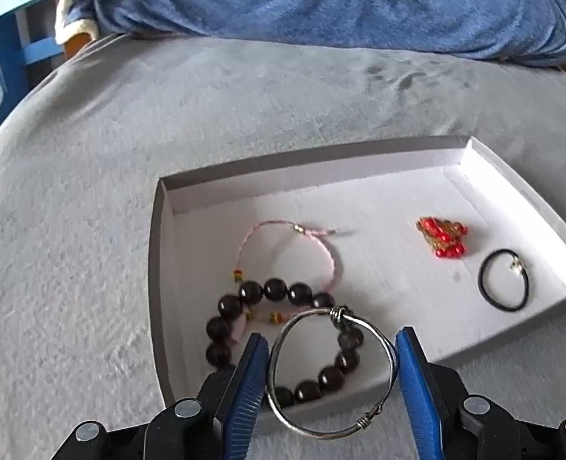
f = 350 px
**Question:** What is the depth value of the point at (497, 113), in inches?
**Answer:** Roughly 17.6 inches from the viewpoint.

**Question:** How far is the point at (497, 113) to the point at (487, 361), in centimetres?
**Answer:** About 43.0 centimetres, straight-line.

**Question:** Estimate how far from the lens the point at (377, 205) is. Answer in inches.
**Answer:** Roughly 11.0 inches.

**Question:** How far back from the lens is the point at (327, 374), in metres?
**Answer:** Depth: 0.169 metres.

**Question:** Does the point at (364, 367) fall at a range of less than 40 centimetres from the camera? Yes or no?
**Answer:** Yes.

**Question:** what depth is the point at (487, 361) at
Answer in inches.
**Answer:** Depth: 7.0 inches.

